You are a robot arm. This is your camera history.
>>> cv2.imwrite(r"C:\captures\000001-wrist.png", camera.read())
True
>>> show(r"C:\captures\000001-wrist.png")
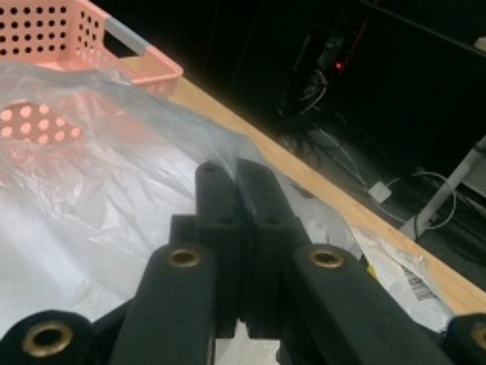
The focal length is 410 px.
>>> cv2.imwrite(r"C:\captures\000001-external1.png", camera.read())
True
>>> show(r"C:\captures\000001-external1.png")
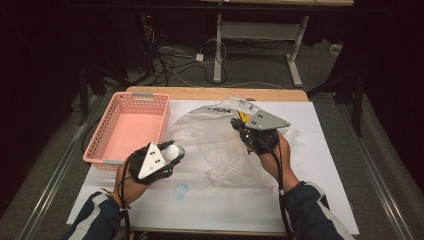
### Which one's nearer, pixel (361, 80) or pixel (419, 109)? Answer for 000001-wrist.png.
pixel (419, 109)

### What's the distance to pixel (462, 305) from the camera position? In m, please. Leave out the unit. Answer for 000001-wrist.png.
0.42

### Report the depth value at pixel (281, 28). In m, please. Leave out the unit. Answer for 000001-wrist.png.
1.47

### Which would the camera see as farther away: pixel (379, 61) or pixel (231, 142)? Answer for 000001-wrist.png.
pixel (379, 61)

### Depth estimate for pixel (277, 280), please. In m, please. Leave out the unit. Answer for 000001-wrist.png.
0.08

